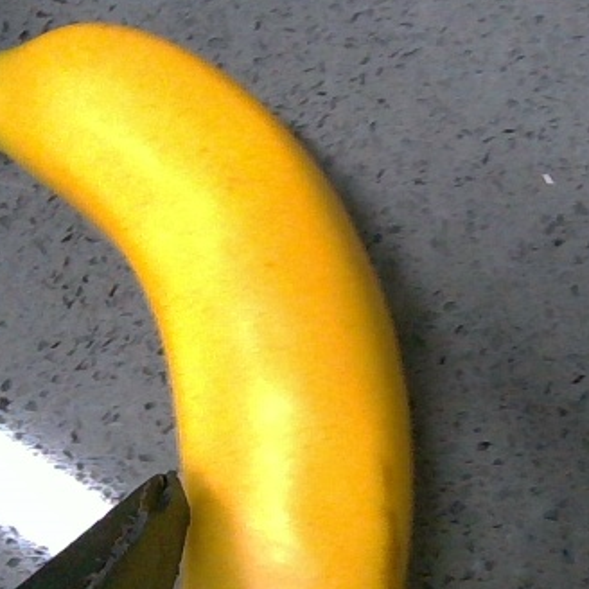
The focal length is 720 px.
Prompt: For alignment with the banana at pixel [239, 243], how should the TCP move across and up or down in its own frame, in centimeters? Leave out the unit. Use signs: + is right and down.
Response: -3.3, -2.4

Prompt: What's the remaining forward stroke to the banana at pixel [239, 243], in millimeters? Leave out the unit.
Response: 31

